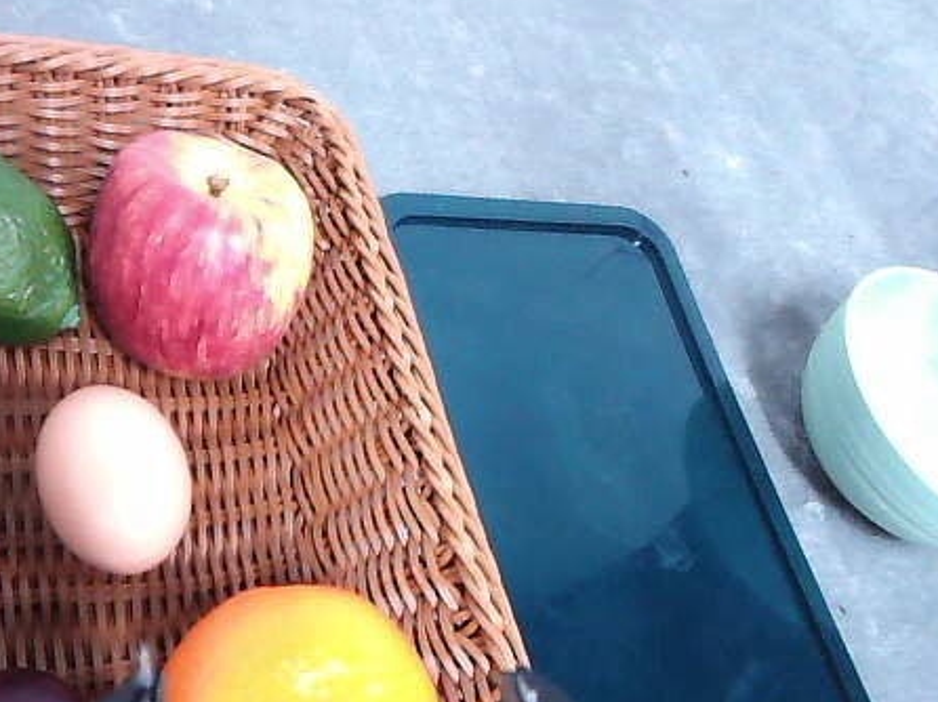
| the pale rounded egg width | 43 millimeters |
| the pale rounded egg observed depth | 268 millimeters |
